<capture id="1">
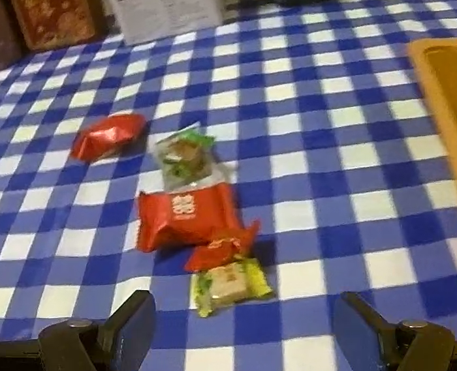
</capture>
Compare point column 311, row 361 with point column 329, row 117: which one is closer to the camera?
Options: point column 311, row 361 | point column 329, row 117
point column 311, row 361
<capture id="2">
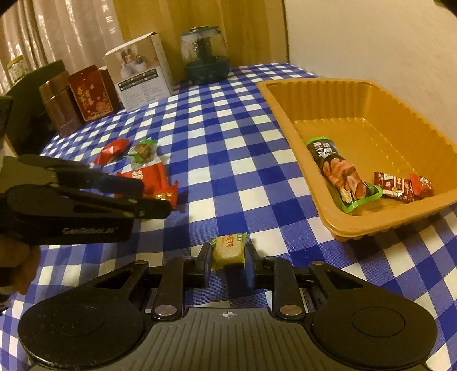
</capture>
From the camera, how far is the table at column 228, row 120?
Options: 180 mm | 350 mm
350 mm
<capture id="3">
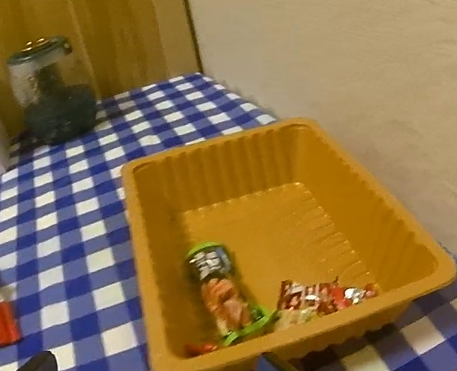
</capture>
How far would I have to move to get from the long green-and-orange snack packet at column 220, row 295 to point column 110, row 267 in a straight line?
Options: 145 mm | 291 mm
145 mm
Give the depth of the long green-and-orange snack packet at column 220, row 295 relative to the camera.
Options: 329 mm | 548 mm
329 mm
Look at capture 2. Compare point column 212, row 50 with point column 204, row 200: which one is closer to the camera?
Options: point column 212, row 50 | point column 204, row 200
point column 204, row 200
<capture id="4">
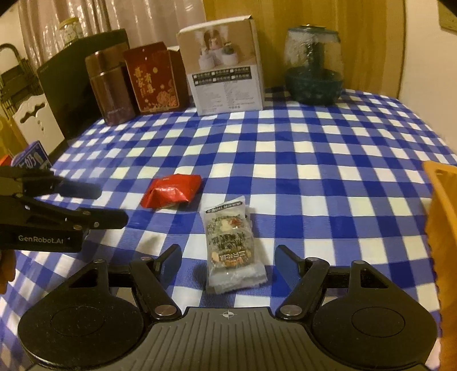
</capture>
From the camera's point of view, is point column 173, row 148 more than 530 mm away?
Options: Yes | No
No
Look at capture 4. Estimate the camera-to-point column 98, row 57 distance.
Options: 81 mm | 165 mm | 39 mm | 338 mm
338 mm
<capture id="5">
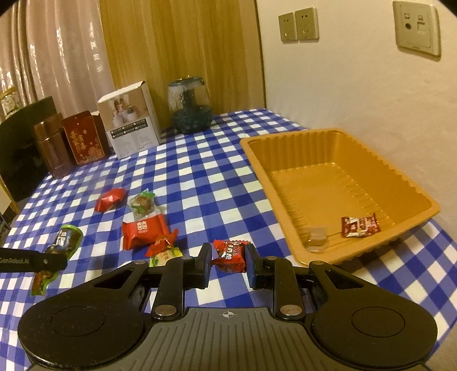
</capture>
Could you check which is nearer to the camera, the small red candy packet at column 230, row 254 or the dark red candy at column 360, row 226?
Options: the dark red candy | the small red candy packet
the small red candy packet
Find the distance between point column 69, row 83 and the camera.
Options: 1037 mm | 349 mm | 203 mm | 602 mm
1037 mm
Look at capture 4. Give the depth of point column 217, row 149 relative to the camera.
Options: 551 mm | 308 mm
308 mm
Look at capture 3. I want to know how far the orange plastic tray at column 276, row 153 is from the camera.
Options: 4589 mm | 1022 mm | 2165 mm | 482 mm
482 mm
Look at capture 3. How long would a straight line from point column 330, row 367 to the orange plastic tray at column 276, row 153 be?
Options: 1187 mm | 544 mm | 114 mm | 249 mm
249 mm
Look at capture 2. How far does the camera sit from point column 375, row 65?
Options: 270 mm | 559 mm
270 mm
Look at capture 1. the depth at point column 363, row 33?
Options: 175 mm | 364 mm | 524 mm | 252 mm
524 mm
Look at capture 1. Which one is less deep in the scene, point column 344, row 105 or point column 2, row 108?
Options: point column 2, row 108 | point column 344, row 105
point column 344, row 105
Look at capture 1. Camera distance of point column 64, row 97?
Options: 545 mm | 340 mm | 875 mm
545 mm
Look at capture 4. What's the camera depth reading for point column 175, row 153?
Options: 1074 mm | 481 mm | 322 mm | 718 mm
322 mm
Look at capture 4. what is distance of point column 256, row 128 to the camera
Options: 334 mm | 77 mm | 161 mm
334 mm
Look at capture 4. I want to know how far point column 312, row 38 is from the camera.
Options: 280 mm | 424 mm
280 mm
